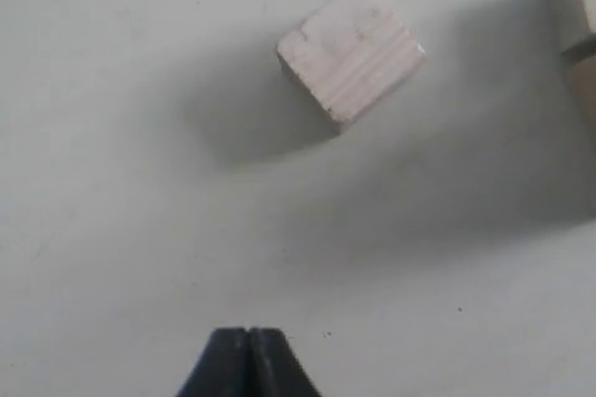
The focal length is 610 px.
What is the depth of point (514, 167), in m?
0.317
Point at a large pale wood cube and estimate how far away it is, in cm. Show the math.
Pixel: (352, 51)
Edges: (308, 88), (395, 16)
Apparent size = √((395 - 308)² + (88 - 16)²) = 113 px
Real size ≈ 5.0 cm
Depth = focal length × real size / apparent size = 610 × 5.0 / 113 = 27.0 cm
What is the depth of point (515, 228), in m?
0.317
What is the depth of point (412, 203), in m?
0.324
